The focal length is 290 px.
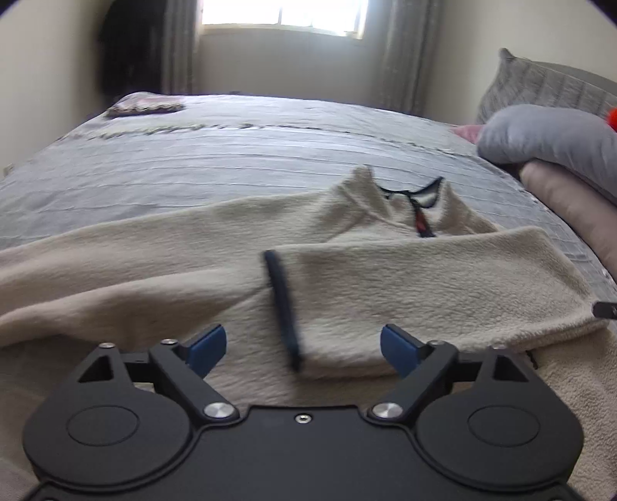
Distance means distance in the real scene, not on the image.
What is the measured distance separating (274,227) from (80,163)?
0.502 m

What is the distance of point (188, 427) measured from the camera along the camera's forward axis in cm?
5.1

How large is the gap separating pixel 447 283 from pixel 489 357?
0.182 m

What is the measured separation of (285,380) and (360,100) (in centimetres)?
246.7

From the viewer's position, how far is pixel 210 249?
271mm

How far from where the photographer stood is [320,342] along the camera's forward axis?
188 mm

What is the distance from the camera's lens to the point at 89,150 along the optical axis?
0.519 m

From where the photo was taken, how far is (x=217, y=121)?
723mm

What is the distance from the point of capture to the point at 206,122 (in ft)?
2.329

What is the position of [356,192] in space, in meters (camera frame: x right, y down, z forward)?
(0.070, -0.089, 0.368)

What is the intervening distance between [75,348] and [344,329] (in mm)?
219

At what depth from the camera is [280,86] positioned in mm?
2006

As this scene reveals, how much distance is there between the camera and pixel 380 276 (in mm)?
246

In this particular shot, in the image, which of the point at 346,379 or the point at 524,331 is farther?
the point at 524,331

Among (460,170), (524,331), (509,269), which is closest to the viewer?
(524,331)

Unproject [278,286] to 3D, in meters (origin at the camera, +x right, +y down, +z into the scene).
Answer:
(-0.019, 0.020, 0.214)

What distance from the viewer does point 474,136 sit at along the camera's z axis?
1.061m

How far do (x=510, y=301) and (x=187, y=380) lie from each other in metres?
0.298

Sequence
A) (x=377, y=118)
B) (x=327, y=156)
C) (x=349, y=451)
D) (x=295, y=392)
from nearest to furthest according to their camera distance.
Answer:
(x=349, y=451) → (x=295, y=392) → (x=327, y=156) → (x=377, y=118)

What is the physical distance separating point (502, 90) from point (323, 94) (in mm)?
1419

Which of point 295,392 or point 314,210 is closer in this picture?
point 295,392

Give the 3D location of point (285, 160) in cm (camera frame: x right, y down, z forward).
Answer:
(-3.2, -18.6, 51.1)

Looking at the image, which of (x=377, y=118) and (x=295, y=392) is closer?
(x=295, y=392)
